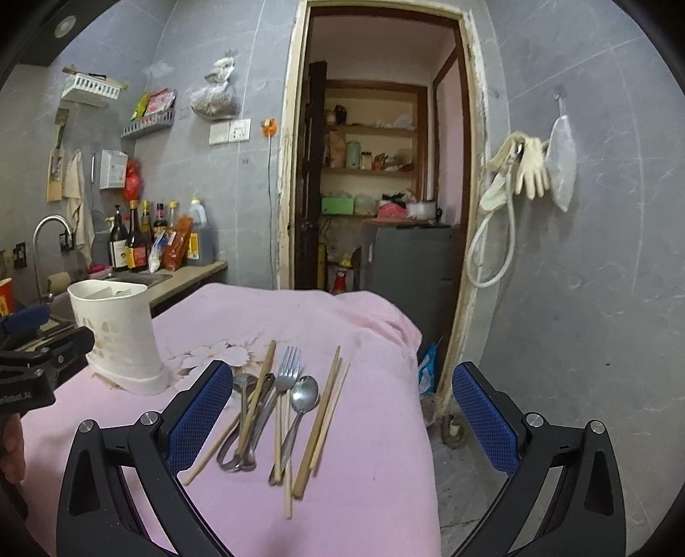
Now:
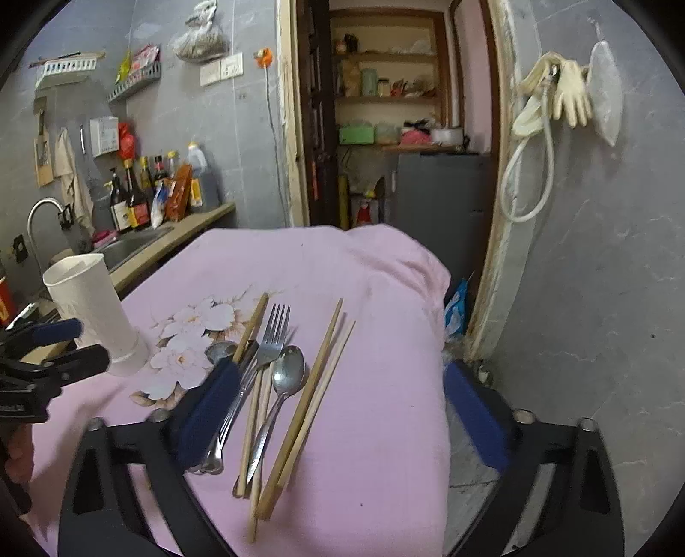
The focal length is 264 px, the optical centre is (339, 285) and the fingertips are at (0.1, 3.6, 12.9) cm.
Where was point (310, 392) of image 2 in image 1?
[325, 408]
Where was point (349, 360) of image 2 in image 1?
[349, 389]
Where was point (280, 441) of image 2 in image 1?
[305, 443]
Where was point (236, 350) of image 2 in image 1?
[257, 381]
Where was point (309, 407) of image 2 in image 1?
[325, 419]
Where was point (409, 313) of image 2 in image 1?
[391, 359]
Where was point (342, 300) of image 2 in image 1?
[340, 347]
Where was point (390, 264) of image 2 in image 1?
[374, 322]
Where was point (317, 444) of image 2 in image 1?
[333, 444]
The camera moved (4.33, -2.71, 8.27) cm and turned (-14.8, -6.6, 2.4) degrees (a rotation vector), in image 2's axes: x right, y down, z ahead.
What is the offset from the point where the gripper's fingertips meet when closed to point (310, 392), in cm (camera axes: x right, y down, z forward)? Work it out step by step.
Same point in image 1: (325, 408)
Lens distortion: too large to triangulate
Estimated depth ≈ 20.2 cm
Right of the camera ≈ -2.4 cm
Down from the camera ≈ 8.7 cm
From the fingertips = (right, down, depth) − fingertips = (-2.4, 8.7, 20.2) − (0.1, 3.6, 12.9) = (-2.5, 5.1, 7.3) cm
Between the fingers? no
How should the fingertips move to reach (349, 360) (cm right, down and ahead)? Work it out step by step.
Same point in image 1: (349, 389)
Lens distortion: too large to triangulate
Estimated depth ≈ 23.9 cm
Right of the camera = (x − centre x) × depth / focal length = (349 − 339) × 23.9 / 264 = 0.9 cm
Down from the camera = (y − centre y) × depth / focal length = (360 − 285) × 23.9 / 264 = 6.8 cm
From the fingertips = (right, down, depth) − fingertips = (0.9, 6.8, 23.9) − (0.1, 3.6, 12.9) = (0.8, 3.2, 11.0) cm
Between the fingers? no
